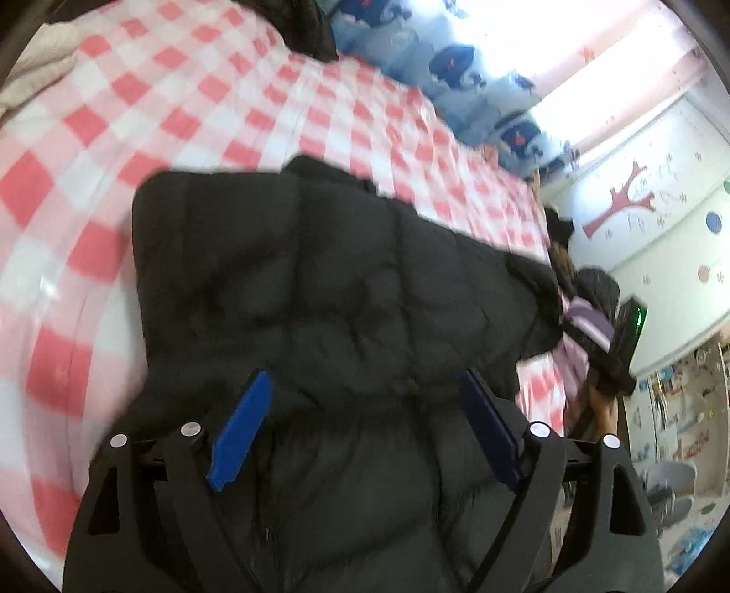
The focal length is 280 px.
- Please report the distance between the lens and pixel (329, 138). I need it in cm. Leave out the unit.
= 50.6
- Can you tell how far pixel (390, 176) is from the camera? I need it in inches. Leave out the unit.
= 22.7
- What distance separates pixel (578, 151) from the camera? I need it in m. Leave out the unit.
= 1.124
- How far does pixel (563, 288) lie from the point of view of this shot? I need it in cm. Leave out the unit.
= 103.0
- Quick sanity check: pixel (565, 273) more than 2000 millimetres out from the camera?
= no
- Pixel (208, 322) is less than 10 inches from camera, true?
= yes
